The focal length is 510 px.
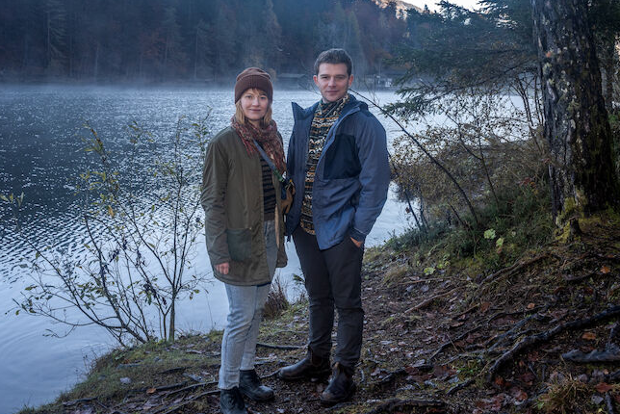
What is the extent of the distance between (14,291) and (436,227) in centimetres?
890

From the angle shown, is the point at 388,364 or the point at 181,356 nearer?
the point at 388,364

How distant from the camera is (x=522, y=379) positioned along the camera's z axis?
335cm

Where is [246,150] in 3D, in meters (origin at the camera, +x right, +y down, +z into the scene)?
(-0.41, -0.37, 3.30)

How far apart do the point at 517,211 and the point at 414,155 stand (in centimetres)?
317

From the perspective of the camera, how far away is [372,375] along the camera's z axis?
161 inches

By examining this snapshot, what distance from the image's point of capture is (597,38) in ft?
20.0

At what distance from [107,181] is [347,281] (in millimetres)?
5257

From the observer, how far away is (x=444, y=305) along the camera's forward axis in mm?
5486

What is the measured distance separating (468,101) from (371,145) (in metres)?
5.02

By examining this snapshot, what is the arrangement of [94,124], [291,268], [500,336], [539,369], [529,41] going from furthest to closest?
[94,124], [291,268], [529,41], [500,336], [539,369]

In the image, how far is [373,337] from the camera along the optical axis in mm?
5245

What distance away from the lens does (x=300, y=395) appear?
12.8ft

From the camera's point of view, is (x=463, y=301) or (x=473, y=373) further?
(x=463, y=301)

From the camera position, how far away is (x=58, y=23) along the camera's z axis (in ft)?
176

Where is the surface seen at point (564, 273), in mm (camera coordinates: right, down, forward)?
(2172, 571, 4354)

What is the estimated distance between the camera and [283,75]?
159ft

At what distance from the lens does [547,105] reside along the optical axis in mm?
4929

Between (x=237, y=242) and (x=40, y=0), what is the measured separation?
61670 millimetres

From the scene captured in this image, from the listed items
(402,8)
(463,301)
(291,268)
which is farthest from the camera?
(291,268)

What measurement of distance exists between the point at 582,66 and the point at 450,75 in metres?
2.54

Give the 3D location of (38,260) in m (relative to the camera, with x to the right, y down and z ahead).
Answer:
(-6.39, 1.26, 11.86)

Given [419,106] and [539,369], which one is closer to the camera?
[539,369]
